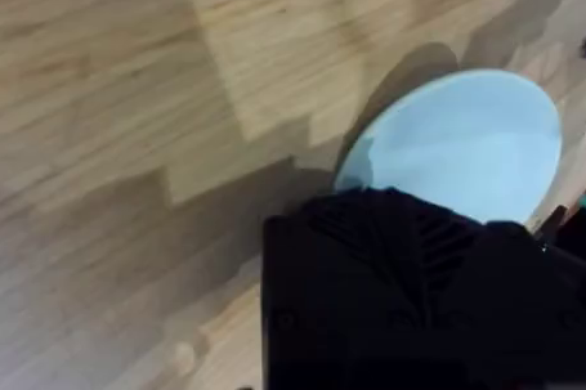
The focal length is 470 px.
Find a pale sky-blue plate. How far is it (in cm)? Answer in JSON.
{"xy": [459, 146], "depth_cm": 17.7}
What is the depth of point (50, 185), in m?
0.111
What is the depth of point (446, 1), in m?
0.202
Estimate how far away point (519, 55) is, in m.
0.292
